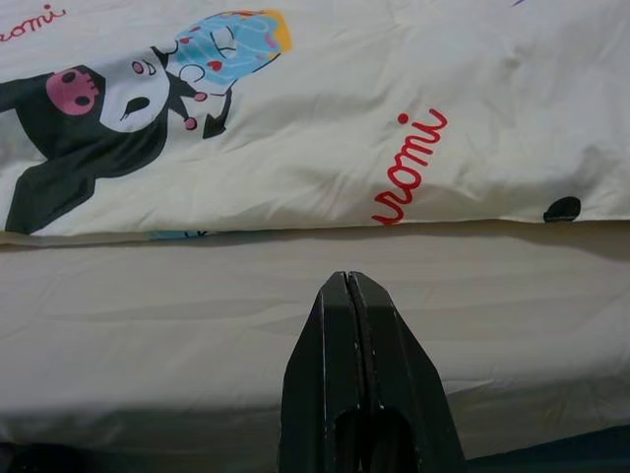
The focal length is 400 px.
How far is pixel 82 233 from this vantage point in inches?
11.90

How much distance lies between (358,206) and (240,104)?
12.9 cm

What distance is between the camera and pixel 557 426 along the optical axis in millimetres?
250

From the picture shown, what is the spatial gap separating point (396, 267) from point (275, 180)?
0.321 ft

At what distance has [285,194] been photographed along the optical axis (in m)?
0.269

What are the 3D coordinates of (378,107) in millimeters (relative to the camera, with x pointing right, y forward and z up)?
(45, 280, 92)

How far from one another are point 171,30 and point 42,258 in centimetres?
23.6

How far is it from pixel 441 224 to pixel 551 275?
7.2 centimetres

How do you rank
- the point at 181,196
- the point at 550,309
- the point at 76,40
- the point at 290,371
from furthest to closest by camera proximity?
the point at 76,40 → the point at 181,196 → the point at 550,309 → the point at 290,371

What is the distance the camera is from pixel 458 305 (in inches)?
9.51

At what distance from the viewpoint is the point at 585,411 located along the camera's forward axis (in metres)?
0.243

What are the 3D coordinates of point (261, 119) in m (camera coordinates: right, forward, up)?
(-0.038, 0.301, 0.090)

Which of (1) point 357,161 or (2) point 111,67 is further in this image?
(2) point 111,67

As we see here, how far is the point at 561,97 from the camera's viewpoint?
9.72 inches

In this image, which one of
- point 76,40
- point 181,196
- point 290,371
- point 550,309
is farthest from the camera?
point 76,40

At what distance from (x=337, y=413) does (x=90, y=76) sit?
0.369 m

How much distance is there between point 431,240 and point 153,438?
0.220 metres

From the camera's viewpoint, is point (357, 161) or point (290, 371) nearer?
point (290, 371)

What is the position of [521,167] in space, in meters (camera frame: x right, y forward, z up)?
(0.122, 0.237, 0.043)

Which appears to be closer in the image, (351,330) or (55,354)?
(351,330)

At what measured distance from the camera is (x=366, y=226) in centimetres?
27.7

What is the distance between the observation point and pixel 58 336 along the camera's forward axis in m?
0.276

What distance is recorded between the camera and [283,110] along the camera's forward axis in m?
0.300
